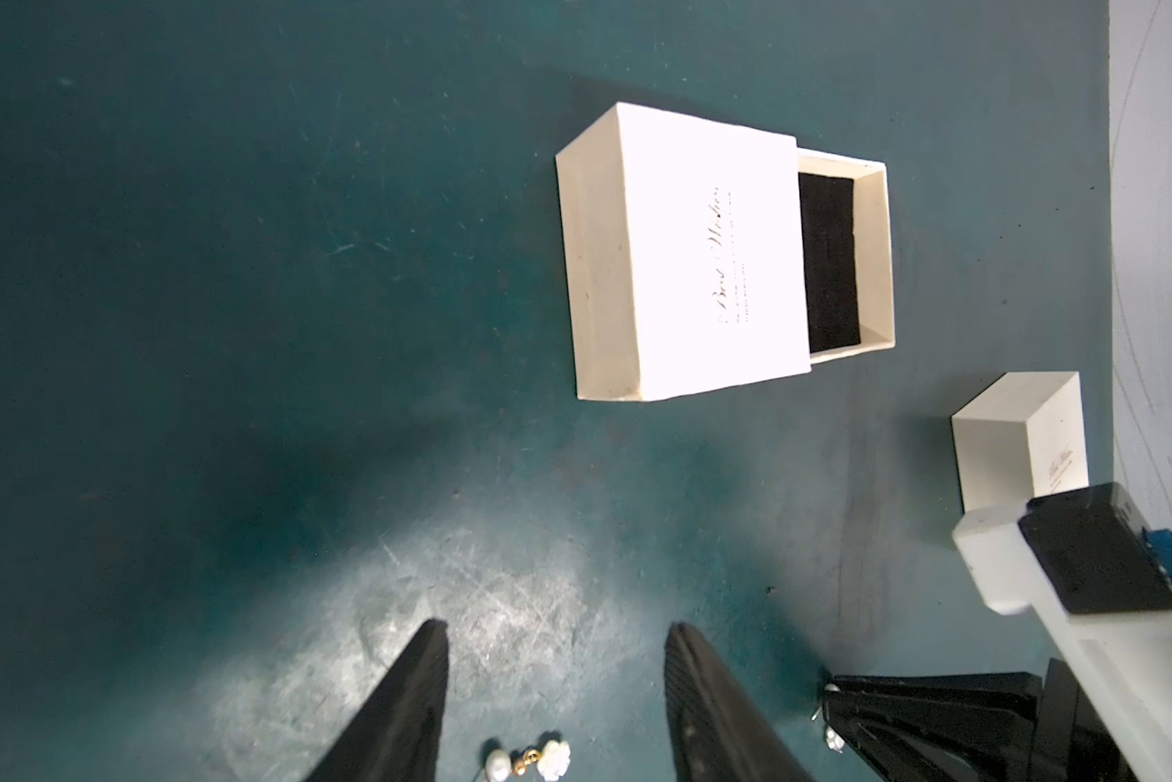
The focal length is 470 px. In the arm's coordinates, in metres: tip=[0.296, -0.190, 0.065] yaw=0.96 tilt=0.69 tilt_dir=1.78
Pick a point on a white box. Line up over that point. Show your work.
White box: pixel (1020, 446)
Going straight down, the gripper lands at: (471, 567)
Offset right in the picture ≈ 0.313 m
Offset up in the picture ≈ 0.022 m
Picture right, in the arm's axes = (cos(yaw), sin(yaw)) = (cos(0.96), sin(0.96)) = (0.574, 0.819)
Picture up, in the arm's axes = (-sin(yaw), cos(yaw)) = (-0.819, 0.574)
Move = offset right × picture right + offset up × picture up = 0.313 × (0.574, 0.819) + 0.022 × (-0.819, 0.574) = (0.162, 0.269) m
Goal = tip + move = (0.296, -0.190) + (0.162, 0.269) = (0.458, 0.079) m
Distance to move = √(0.162² + 0.269²) = 0.314 m
Lined up before moving (within 0.02 m)? 0.314 ≥ 0.02, so no
